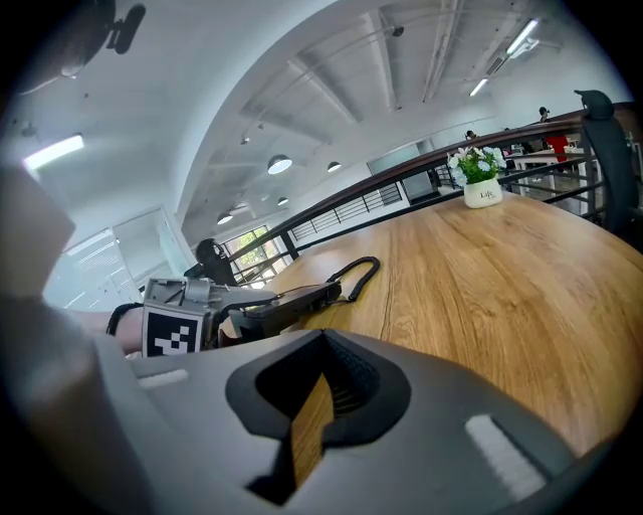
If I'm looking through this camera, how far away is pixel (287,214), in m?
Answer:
6.99 m
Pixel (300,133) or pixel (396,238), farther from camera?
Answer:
pixel (300,133)
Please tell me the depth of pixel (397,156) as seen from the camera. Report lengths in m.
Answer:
5.25 m
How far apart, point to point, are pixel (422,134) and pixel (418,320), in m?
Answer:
7.05 m
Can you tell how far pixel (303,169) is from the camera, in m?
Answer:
5.93 m
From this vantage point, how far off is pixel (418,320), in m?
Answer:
0.18 m
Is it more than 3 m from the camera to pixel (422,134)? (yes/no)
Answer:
yes
